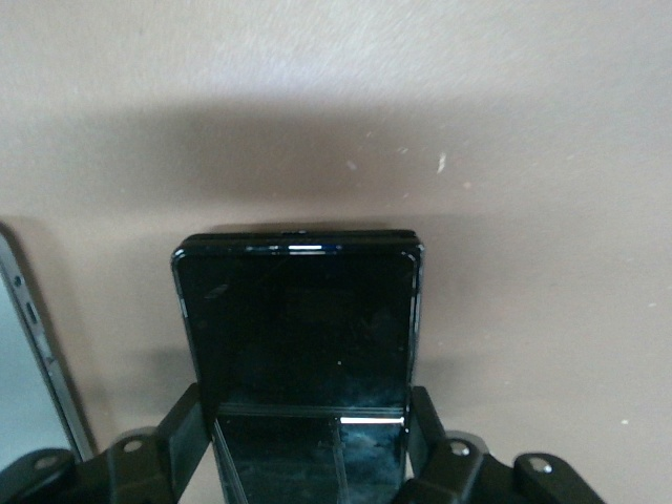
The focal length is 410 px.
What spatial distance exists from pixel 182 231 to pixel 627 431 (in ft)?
0.635

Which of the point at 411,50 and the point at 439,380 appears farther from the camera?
the point at 439,380

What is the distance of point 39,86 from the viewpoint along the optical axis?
11.8cm

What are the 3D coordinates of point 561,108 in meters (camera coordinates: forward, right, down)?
(0.123, 0.068, -0.044)

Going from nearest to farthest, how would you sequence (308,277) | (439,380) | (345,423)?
(308,277)
(345,423)
(439,380)

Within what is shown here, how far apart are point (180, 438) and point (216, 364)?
0.076 ft

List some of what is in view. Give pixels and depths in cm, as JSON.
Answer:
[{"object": "phone", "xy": [298, 330], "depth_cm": 12.3}]

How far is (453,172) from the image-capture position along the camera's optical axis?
12.9cm

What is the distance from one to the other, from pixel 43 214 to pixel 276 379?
0.093 m

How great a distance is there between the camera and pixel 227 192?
13.0cm

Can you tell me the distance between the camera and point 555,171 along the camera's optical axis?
0.426 feet

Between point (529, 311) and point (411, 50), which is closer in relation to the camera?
point (411, 50)

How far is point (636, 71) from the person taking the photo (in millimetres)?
120

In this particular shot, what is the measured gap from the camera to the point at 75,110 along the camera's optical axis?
0.395ft

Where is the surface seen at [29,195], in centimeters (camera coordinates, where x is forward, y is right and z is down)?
(12.9, -9.9, -1.9)

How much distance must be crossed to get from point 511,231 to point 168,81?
11.8 cm

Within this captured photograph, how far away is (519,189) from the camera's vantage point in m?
0.132

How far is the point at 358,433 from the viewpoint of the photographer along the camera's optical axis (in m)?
0.138
